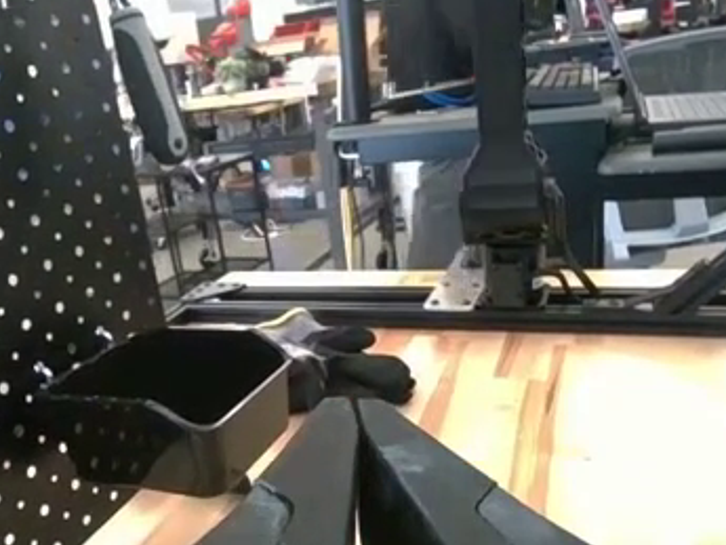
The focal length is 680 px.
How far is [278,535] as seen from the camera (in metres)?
0.062

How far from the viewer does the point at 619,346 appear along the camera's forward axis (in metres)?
0.617

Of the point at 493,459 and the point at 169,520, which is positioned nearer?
the point at 169,520

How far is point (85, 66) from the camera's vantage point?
1.287 ft

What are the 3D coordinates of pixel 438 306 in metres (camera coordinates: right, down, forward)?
(0.074, 0.035, 0.695)

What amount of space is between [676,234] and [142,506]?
7.119 feet

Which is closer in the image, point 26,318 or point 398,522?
point 398,522

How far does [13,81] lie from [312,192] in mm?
2972

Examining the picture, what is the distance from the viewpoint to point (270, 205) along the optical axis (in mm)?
3430

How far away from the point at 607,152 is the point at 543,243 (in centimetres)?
50.2

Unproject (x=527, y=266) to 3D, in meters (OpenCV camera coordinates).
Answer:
(0.152, -0.005, 0.659)

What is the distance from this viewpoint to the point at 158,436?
0.311 m

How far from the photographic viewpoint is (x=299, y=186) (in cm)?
332.9

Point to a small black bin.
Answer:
(173, 407)

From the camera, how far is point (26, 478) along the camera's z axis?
344mm

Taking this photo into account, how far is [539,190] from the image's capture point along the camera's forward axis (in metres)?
0.614

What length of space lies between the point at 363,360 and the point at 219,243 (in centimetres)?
310.2

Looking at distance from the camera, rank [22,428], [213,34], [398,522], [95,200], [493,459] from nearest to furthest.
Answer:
1. [398,522]
2. [22,428]
3. [95,200]
4. [493,459]
5. [213,34]
